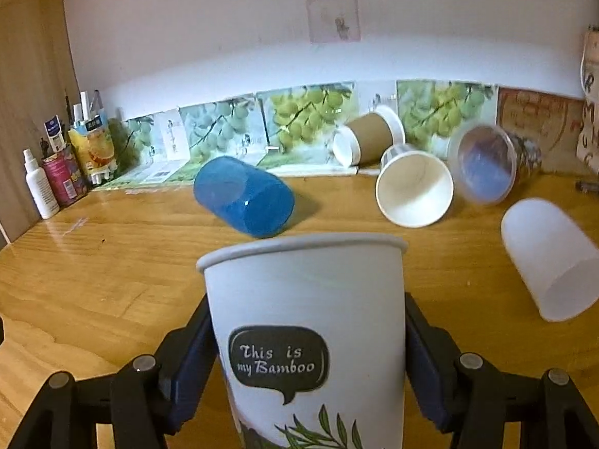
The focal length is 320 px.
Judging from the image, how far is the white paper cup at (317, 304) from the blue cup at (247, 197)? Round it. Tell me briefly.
Straight line: 22 cm.
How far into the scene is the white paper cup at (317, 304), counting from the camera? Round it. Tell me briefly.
Around 7 cm.
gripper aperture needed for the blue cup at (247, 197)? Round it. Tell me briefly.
About 6 cm across.
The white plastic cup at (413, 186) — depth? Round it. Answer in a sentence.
That's 28 cm.
